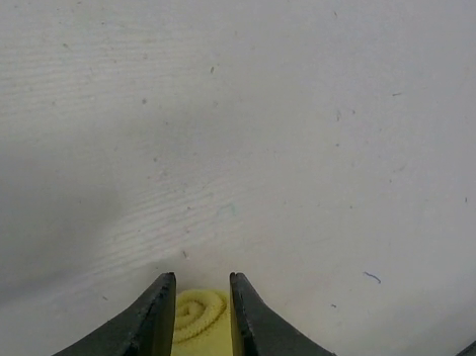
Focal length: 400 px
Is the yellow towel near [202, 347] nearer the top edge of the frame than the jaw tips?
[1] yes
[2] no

[2]

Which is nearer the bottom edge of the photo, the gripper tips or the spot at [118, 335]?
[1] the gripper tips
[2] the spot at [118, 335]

[2]

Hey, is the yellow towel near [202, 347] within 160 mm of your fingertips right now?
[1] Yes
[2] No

[1]

